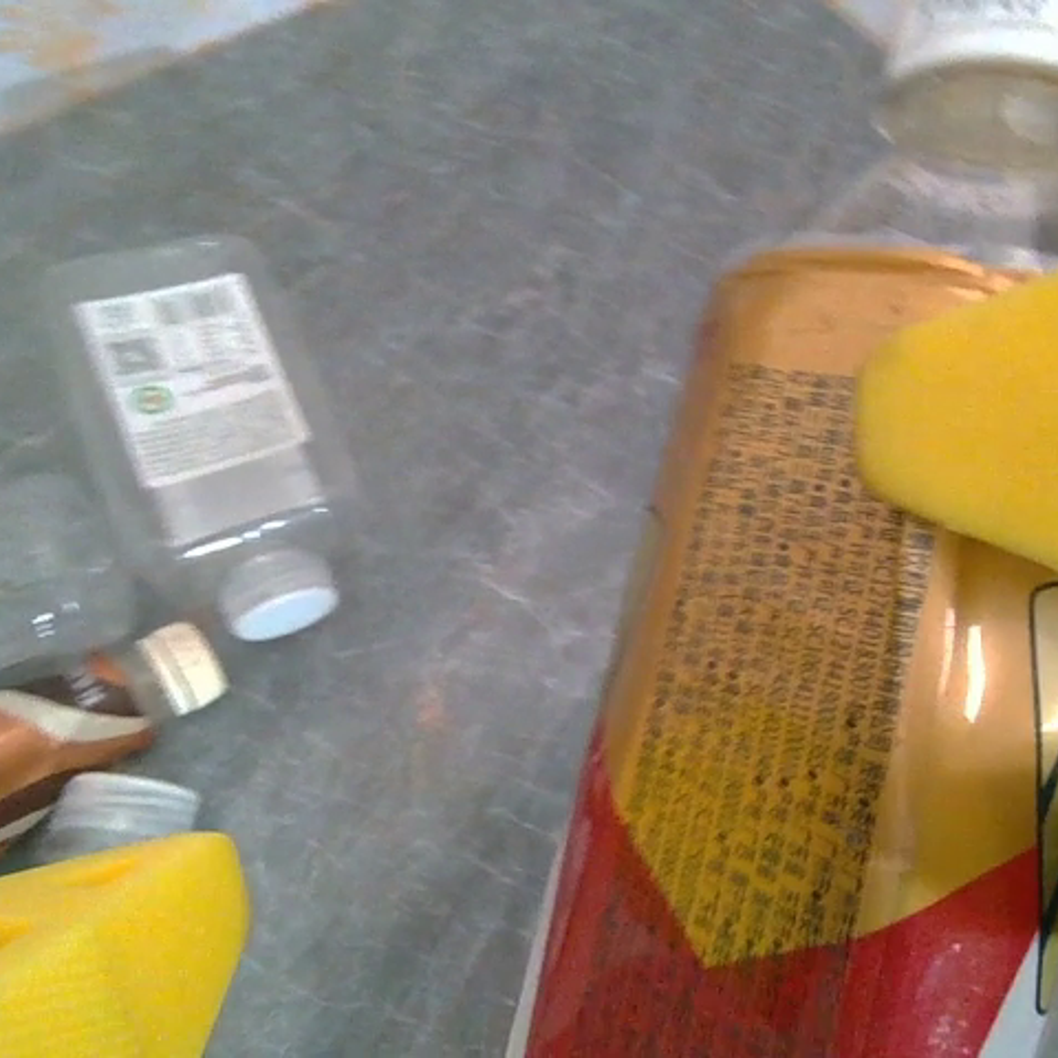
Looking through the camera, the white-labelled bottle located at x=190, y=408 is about 32.7 centimeters away.
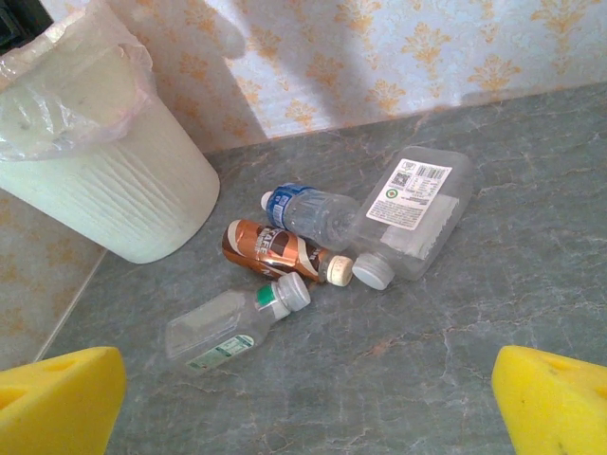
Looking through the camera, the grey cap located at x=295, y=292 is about 38.9 centimeters away.
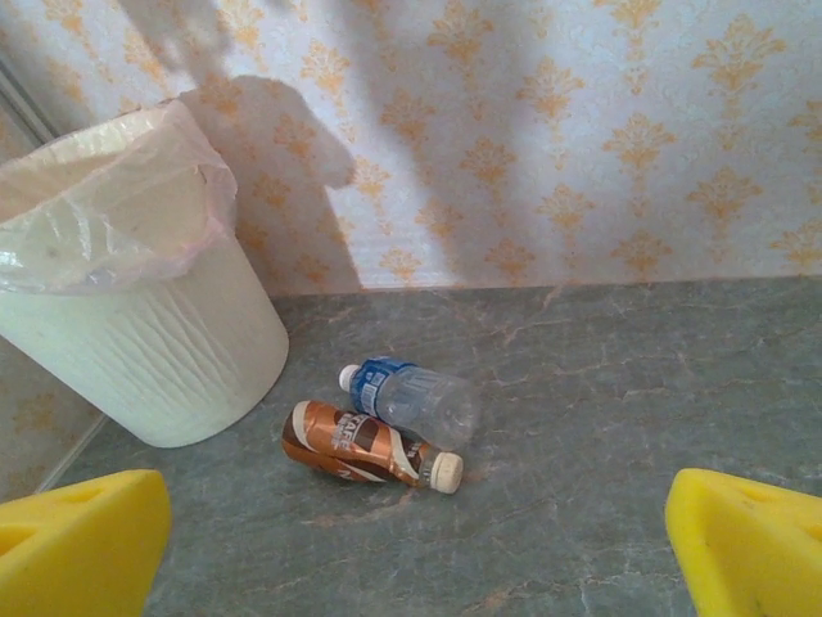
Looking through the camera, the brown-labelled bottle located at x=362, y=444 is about 43.0 centimeters away.
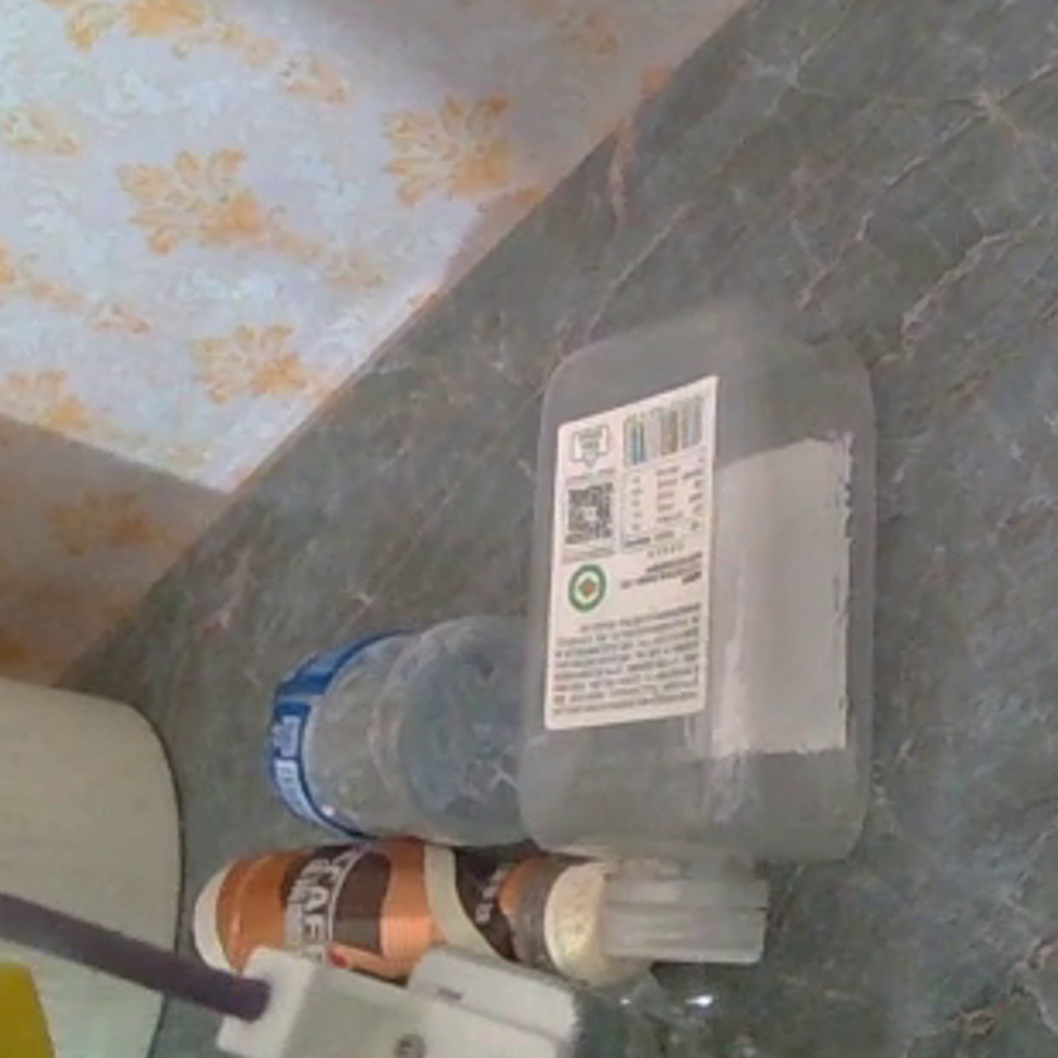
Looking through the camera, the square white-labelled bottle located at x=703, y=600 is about 32.0 centimeters away.
